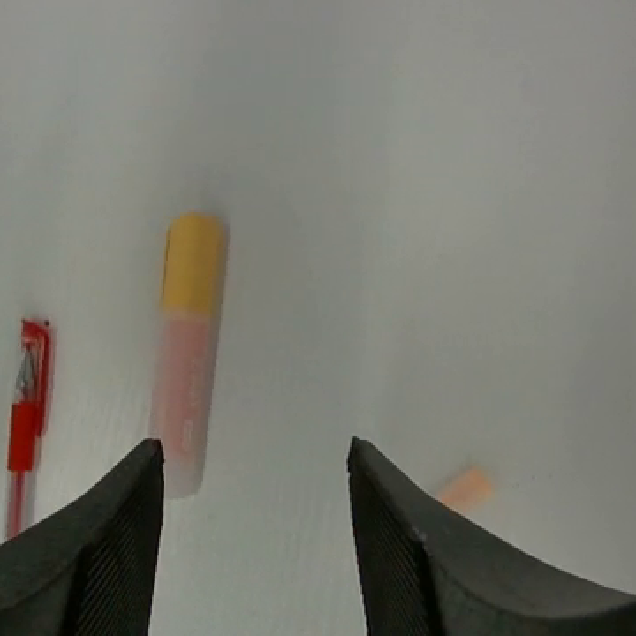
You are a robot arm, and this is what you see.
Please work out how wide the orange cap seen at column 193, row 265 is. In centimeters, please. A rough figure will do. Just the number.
2
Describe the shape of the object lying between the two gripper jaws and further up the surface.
It is a long, straight tube shape.
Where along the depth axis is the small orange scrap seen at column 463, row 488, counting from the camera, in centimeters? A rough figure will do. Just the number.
28
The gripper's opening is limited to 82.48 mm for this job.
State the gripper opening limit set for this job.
The gripper opening limit is 82.48 mm.
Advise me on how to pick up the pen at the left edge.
Grip gently around its barrel.
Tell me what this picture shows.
Two dark gripper jaws reach over a pale surface holding a red pen, a tube with a yellow-orange cap and pinkish body, and a small orange piece.
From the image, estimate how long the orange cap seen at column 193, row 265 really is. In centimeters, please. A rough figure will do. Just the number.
4
